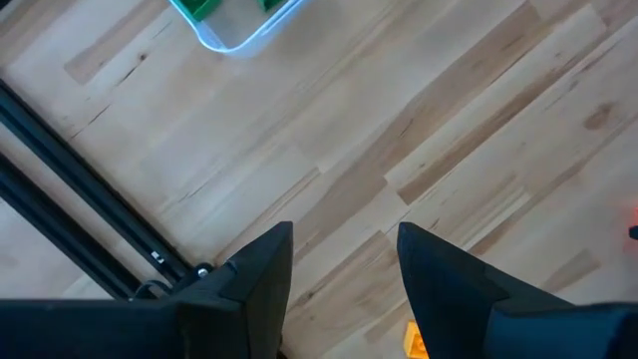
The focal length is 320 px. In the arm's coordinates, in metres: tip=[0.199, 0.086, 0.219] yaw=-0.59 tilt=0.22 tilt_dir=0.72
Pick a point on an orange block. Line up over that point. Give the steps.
Orange block: at (413, 343)
Spot straight below the gripper: (318, 170)
Error right in the picture ≈ 0.104 m
Error up in the picture ≈ -0.195 m
Picture right, in the arm's axes = (cos(yaw), sin(yaw)) = (cos(-0.59), sin(-0.59)) = (0.831, -0.556)
Picture up, in the arm's axes = (-sin(yaw), cos(yaw)) = (0.556, 0.831)
Move = error right × picture right + error up × picture up = 0.104 × (0.831, -0.556) + (-0.195) × (0.556, 0.831) = (-0.022, -0.220) m
Goal = tip + move = (0.199, 0.086) + (-0.022, -0.220) = (0.177, -0.134) m
Length of the move = √((-0.022)² + (-0.220)²) = 0.221 m
Lined up before moving (within 0.02 m)? 0.221 ≥ 0.02, so no
